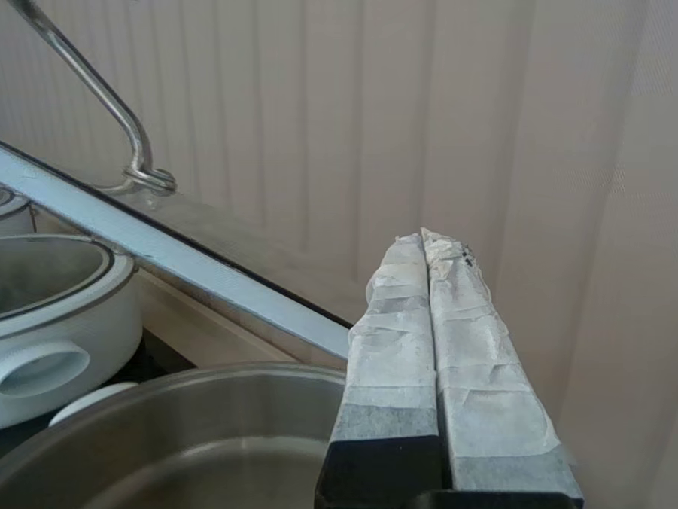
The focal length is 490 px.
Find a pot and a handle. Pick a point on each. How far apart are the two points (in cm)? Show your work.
Pot: pixel (24, 326), depth ≈ 46.1 cm
Handle: pixel (47, 364), depth ≈ 47.4 cm
Difference in the image plane ≈ 4.1 cm
Depth difference = 47.4 − 46.1 = 1.3 cm
Distance = √(difference in the image plane² + depth difference²) = √(4.1² + 1.3²) = 4.3 cm
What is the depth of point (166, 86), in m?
0.62
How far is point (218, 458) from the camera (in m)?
0.41
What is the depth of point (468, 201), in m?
0.37
